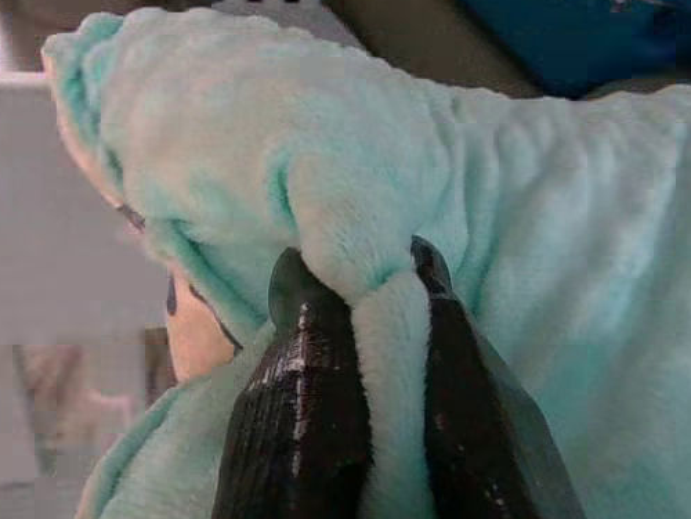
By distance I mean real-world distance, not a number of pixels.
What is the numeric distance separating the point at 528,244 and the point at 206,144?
69mm

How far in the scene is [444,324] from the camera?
7.0cm

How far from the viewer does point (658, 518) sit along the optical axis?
0.09 metres

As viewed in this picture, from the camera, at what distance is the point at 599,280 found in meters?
0.12

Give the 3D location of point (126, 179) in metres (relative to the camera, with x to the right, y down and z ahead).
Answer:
(-0.048, -0.018, 0.120)

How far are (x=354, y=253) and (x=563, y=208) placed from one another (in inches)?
2.80

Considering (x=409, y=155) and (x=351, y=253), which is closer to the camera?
(x=351, y=253)

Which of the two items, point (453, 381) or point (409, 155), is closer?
point (453, 381)

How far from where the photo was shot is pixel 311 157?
84mm

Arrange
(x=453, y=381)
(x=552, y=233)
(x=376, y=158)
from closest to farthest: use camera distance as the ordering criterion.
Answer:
(x=453, y=381)
(x=376, y=158)
(x=552, y=233)

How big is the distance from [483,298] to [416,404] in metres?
0.06

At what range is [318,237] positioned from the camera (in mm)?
75

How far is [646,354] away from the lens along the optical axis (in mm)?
103

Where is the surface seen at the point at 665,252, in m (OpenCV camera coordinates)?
(0.067, -0.002, 0.120)

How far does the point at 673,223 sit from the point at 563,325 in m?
0.04

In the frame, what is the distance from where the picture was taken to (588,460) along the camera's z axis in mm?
93

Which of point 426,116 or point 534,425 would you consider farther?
point 426,116

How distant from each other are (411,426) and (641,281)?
77 millimetres

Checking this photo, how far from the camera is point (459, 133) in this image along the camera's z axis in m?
0.14

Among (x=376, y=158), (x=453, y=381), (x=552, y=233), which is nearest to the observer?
(x=453, y=381)

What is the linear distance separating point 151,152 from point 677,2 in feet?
2.72

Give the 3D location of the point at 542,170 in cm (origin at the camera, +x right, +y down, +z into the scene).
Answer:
(4.7, -2.1, 13.5)

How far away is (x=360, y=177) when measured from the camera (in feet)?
0.27
